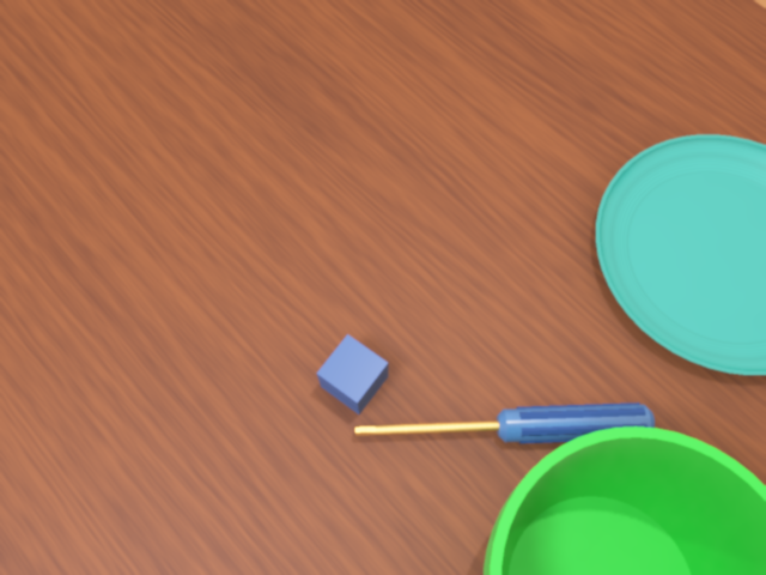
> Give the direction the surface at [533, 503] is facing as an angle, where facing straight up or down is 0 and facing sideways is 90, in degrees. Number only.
72
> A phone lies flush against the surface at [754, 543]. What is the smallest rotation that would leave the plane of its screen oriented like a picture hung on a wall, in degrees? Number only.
5
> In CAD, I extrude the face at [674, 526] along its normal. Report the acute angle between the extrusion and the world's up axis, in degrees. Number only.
67
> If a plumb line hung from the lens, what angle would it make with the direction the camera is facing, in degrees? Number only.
23
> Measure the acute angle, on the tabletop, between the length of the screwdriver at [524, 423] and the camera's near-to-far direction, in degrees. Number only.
90
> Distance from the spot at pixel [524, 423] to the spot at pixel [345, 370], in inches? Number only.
3.6
